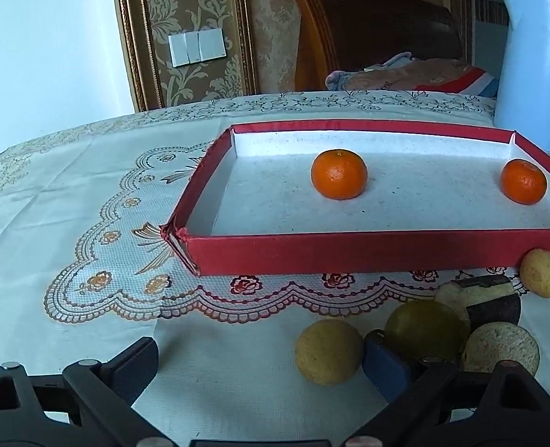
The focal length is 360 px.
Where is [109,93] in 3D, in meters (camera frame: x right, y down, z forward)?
(-0.408, -0.334, 0.786)

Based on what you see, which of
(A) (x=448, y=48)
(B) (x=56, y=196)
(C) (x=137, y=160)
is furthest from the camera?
(A) (x=448, y=48)

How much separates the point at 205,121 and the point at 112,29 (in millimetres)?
493

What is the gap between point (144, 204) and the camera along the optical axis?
29.6 centimetres

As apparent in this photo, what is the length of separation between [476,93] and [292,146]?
1458 mm

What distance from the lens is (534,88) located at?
364mm

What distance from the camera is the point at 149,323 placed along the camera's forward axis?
178mm

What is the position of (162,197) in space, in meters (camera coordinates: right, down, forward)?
(-0.099, -0.024, 0.305)

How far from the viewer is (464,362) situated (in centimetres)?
11.8

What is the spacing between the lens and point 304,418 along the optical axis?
12.9cm

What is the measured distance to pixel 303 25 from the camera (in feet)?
3.713

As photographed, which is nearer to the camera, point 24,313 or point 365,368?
point 365,368

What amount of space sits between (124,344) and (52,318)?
2.39 inches

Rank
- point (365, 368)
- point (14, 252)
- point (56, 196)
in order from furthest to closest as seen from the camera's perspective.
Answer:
point (56, 196), point (14, 252), point (365, 368)

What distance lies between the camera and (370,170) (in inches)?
12.44

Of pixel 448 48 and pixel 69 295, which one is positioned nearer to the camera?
pixel 69 295

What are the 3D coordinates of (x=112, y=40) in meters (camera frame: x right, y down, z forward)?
(-0.385, -0.456, 0.724)

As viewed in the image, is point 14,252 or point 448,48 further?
point 448,48

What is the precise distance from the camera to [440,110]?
518mm

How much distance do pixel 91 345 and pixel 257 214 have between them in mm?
148

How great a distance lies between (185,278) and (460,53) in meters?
2.888

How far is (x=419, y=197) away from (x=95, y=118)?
0.807 meters

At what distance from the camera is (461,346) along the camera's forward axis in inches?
5.04
